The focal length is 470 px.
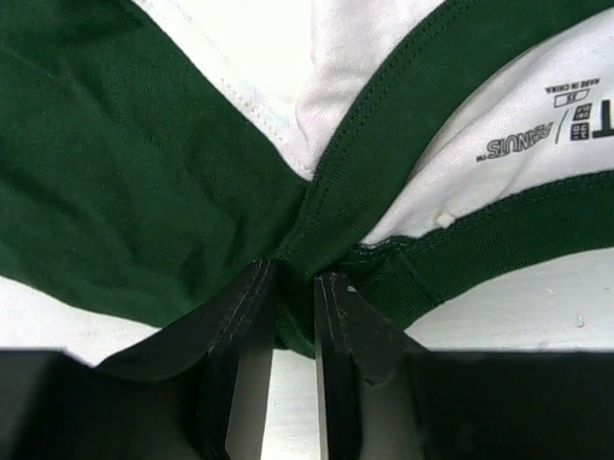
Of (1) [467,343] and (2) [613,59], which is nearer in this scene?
(2) [613,59]

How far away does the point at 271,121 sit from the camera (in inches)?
5.69

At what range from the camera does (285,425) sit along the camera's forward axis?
0.178m

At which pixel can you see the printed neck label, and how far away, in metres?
[568,128], 0.132 metres

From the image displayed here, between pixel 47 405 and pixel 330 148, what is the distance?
0.113m

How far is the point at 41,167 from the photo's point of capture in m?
0.154

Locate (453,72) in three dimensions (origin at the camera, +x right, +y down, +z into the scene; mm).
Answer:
(41, -44, 130)

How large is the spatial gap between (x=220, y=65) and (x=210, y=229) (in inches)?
2.03

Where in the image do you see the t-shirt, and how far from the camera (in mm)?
(231, 31), 140 mm

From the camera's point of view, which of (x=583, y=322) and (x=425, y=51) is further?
(x=583, y=322)

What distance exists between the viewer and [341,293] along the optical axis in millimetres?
113

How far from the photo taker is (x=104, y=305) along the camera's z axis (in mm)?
167

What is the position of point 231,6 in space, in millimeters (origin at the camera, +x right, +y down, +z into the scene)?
(-22, -67, 138)

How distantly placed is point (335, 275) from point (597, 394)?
0.095 meters

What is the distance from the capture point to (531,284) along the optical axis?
15.4cm

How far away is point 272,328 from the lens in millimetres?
147

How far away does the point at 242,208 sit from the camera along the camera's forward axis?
0.495 ft

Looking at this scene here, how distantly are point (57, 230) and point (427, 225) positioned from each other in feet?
0.401
